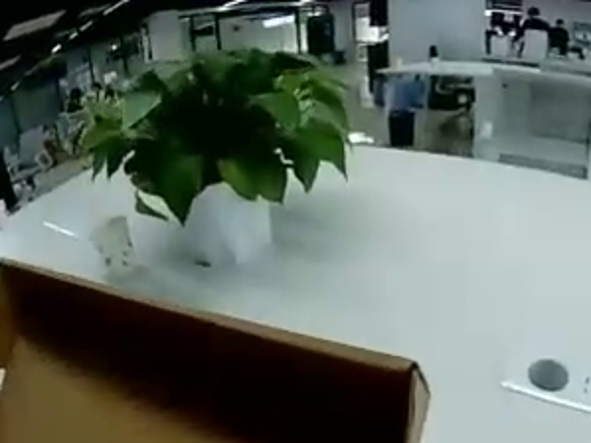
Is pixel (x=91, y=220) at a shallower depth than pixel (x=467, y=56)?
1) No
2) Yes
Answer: 2) Yes
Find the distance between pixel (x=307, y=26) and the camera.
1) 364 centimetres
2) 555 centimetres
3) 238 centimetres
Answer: 2) 555 centimetres
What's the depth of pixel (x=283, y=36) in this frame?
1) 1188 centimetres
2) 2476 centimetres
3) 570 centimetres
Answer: 3) 570 centimetres
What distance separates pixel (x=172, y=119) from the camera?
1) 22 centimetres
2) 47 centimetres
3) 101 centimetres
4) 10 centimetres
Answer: 2) 47 centimetres
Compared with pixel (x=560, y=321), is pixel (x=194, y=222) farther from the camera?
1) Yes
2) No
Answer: 1) Yes
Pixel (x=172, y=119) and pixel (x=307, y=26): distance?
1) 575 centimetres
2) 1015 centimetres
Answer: 1) 575 centimetres
